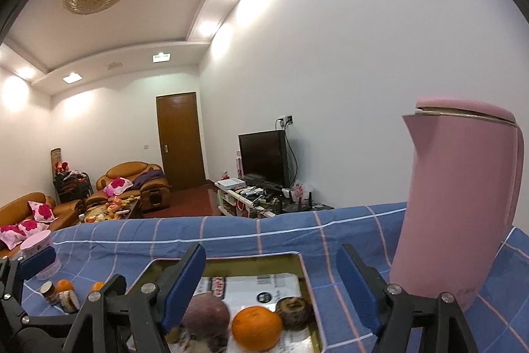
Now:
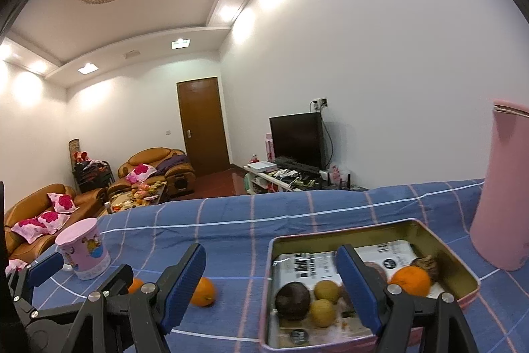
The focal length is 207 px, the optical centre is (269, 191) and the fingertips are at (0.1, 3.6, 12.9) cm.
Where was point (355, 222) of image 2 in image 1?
[239, 251]
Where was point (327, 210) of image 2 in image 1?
[214, 237]
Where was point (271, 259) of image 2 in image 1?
[139, 279]
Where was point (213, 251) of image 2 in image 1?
[125, 265]
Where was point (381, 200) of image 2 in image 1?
[271, 229]
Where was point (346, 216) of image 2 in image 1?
[231, 244]
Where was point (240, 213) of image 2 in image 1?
[146, 234]
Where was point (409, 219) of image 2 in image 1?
[291, 253]
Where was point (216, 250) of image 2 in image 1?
[127, 265]
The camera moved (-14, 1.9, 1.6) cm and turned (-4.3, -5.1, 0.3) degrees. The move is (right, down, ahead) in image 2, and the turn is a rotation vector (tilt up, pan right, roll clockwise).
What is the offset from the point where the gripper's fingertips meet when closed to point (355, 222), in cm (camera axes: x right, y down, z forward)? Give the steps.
In image 1: (239, 251)
Lens distortion: too large to triangulate
Estimated depth: about 27.5 cm
Right of the camera: about 12.4 cm
Down from the camera: about 4.5 cm
From the fingertips = (right, down, depth) - fingertips = (12.4, 4.5, 27.5) - (0.1, 3.6, 12.9) = (12.3, 0.9, 14.6) cm
Is that point where the fingertips would close? no
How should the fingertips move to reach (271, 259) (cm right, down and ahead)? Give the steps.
In image 1: (139, 279)
Lens distortion: too large to triangulate
Estimated depth: about 20.8 cm
Right of the camera: about 0.2 cm
Down from the camera: about 7.1 cm
From the fingertips = (right, down, depth) - fingertips = (0.2, 7.1, 20.8) - (0.1, 3.6, 12.9) = (0.1, 3.5, 7.9) cm
Is that point where the fingertips would close? no
